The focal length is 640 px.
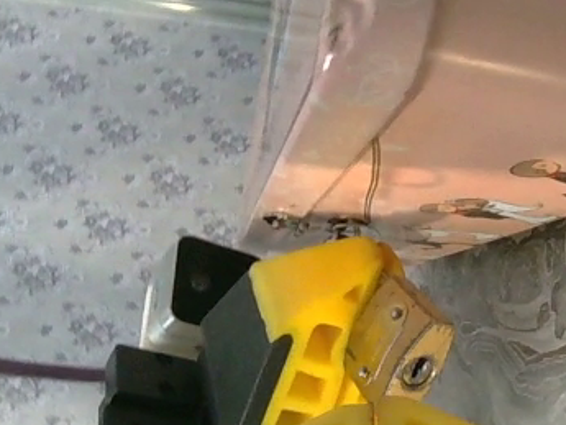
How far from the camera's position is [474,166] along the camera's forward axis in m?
0.138

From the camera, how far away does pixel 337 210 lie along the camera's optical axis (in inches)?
7.25

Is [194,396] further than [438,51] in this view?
Yes

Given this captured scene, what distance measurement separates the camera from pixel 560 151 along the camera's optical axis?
0.403ft

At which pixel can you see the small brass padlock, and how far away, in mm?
(404, 333), 160 mm

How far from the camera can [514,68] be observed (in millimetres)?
99

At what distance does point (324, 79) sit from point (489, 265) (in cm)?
17.2

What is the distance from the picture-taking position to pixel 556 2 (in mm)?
99

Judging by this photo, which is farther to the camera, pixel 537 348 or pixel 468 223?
pixel 537 348

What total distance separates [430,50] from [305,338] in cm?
9.8

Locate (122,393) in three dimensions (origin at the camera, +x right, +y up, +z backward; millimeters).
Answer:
(-48, -55, -205)

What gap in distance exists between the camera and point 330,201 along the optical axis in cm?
17.4

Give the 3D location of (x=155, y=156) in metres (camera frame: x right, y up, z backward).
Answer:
(-0.149, 0.067, -0.785)

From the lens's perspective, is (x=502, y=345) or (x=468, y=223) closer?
(x=468, y=223)

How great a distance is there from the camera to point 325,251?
0.187 m

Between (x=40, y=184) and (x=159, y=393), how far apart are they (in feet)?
1.980

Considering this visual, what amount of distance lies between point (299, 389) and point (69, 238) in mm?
619

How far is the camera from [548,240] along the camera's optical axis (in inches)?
8.20
